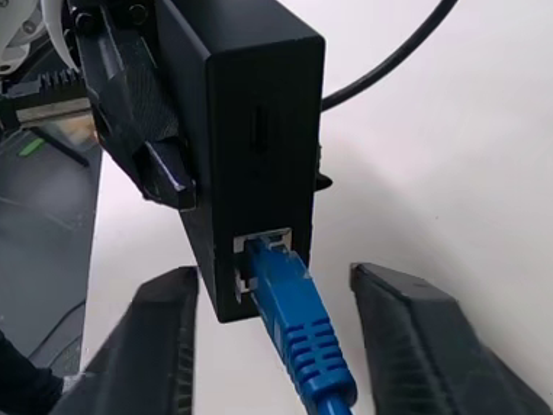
A string stretched from the spot at (460, 341) to the spot at (189, 315) would measure 0.036m.
Between the spot at (189, 315) and the spot at (430, 261), the one that lies farther from the camera is the spot at (430, 261).
distance from the spot at (447, 408) to the spot at (224, 74) is roughly 0.066m
The estimated depth of the spot at (514, 347) from the camera is 0.245m.
Seen from the camera, the spot at (547, 208) lies at a depth of 0.295m.
From the spot at (547, 208) to the spot at (430, 261) it is 0.062m.
